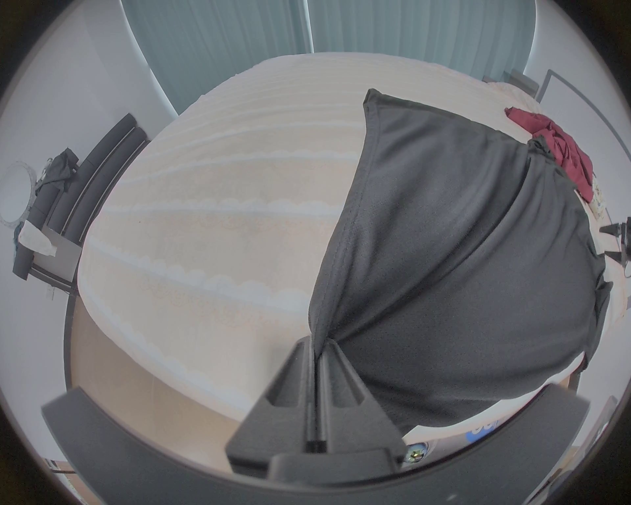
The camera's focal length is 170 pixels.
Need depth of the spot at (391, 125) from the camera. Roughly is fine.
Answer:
17 centimeters
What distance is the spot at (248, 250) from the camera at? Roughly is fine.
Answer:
13 centimeters
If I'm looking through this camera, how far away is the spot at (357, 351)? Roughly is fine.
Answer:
9 centimeters
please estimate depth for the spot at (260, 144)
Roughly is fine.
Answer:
19 centimeters
